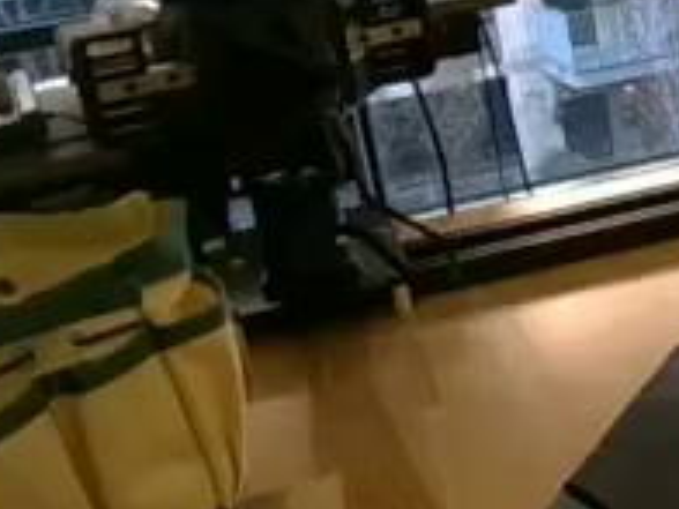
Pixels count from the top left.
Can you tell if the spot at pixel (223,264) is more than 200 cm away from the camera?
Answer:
no
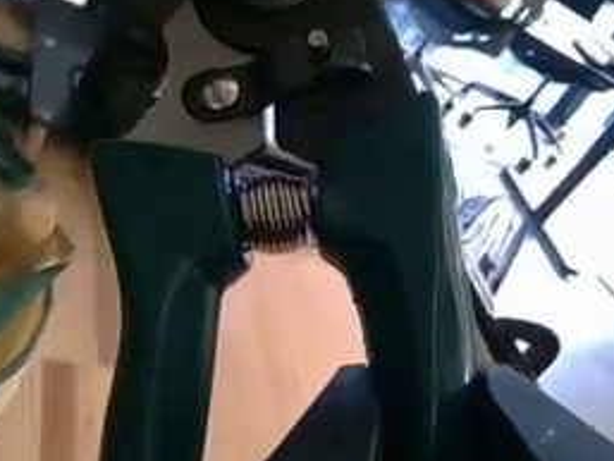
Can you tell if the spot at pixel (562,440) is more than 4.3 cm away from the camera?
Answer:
yes
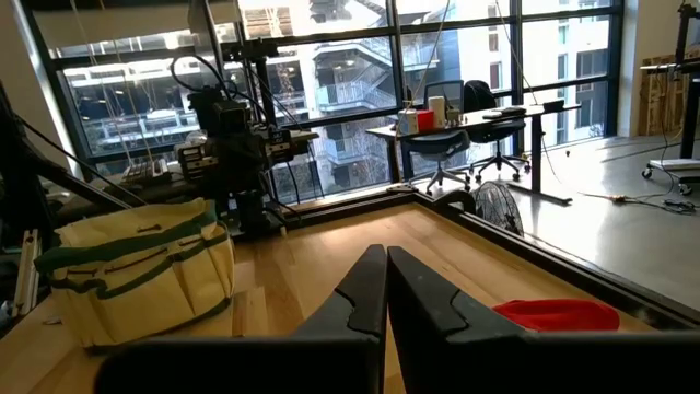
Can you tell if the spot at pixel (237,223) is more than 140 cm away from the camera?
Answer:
no
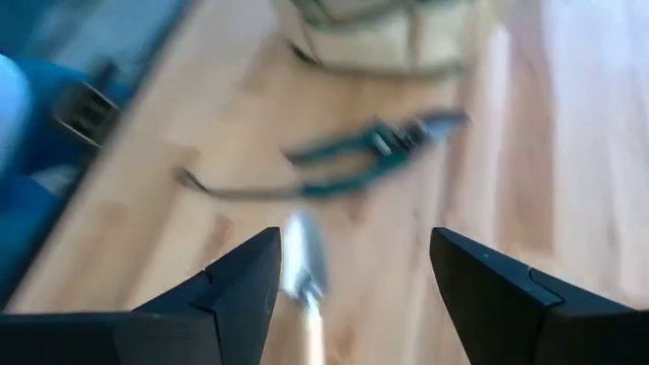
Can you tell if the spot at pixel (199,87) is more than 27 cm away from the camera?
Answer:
yes
